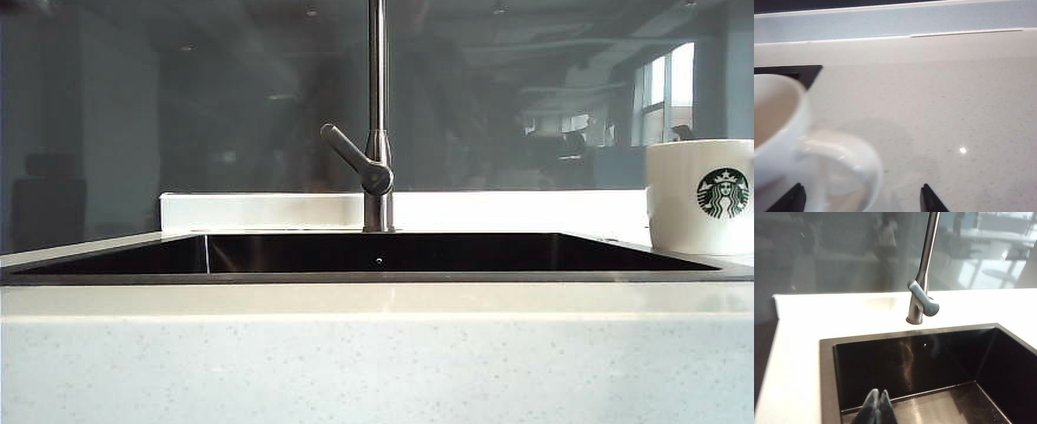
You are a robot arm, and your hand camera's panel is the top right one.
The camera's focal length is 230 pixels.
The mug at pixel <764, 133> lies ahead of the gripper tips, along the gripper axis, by 64 mm.
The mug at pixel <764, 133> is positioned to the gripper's left.
